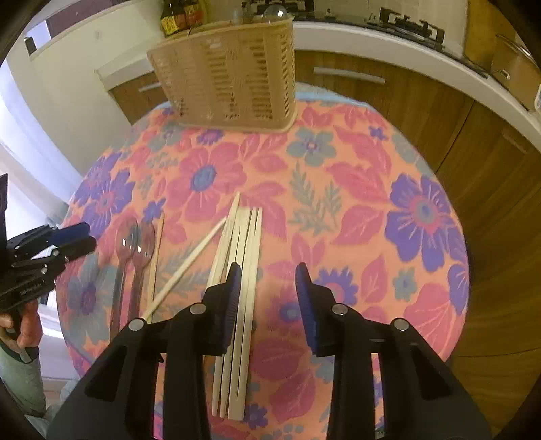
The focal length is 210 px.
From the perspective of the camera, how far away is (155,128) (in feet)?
1.010

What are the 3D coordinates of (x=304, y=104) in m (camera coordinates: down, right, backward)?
(-0.180, 0.055, -0.284)

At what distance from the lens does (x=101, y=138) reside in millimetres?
475

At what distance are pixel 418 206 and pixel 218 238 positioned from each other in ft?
0.712

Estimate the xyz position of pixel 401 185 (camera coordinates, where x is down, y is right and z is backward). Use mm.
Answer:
(-40, 152, -201)

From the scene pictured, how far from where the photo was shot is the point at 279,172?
0.225m

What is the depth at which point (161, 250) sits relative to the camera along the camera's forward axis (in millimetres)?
198

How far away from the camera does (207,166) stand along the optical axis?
0.243m

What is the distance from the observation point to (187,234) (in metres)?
0.203

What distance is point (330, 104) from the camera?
0.913ft

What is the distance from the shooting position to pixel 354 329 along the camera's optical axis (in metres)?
0.065

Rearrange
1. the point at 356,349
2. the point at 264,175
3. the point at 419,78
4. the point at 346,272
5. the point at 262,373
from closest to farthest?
the point at 356,349 < the point at 262,373 < the point at 346,272 < the point at 264,175 < the point at 419,78

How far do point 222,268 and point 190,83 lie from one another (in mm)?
229

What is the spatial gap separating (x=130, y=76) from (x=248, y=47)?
49.4 cm

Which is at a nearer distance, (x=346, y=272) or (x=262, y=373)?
(x=262, y=373)

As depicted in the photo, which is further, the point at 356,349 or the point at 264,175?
the point at 264,175

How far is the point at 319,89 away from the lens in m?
0.309

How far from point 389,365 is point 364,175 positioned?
0.199m

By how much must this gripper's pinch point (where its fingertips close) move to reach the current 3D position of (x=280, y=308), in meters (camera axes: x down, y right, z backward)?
(0.037, 0.008, -0.033)

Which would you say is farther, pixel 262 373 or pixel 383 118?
pixel 383 118

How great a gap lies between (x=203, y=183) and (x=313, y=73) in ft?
1.058

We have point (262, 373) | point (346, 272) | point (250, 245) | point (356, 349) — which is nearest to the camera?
point (356, 349)

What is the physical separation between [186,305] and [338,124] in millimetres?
286

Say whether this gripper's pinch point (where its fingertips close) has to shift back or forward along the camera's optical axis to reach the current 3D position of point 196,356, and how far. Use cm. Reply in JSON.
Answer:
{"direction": "back", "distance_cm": 7.4}

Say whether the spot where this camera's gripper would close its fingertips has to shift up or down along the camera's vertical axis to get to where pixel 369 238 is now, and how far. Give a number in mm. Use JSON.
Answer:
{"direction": "up", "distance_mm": 19}

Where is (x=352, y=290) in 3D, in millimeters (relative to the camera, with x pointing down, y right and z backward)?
(60, 71, -161)

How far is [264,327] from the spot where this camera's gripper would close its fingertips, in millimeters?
59
